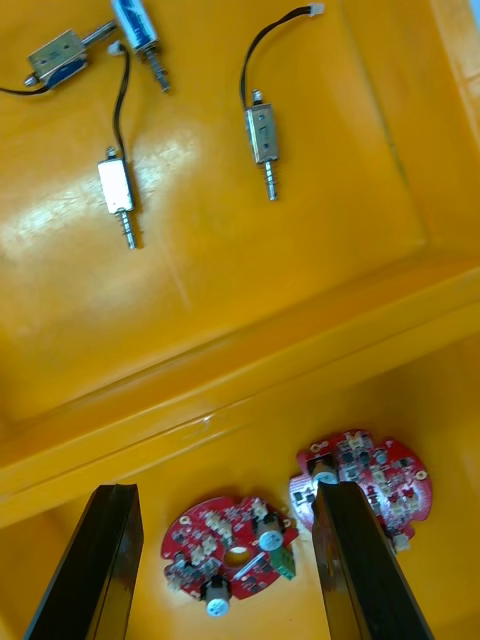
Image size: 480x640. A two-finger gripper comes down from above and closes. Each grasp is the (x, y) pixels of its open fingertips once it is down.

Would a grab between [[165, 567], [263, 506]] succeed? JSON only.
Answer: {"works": false, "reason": "too_narrow"}

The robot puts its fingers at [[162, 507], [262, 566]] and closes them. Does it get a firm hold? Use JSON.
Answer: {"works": true}

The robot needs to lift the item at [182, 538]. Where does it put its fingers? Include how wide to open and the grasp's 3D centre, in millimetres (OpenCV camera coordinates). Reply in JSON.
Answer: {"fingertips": [[164, 502], [257, 568]], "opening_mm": 82, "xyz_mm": [-13, 156, 270]}

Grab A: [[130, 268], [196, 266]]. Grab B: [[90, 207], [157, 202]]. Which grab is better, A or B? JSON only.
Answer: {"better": "B", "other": "misses"}

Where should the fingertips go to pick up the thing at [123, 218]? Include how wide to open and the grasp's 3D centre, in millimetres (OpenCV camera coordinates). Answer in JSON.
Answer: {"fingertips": [[87, 179], [150, 172]], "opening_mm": 38, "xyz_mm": [-66, -80, 233]}

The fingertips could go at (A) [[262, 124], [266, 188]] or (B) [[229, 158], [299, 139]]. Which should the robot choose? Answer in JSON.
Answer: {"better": "B", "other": "too_narrow"}

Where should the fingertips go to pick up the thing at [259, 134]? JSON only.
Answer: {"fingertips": [[233, 161], [295, 151]]}

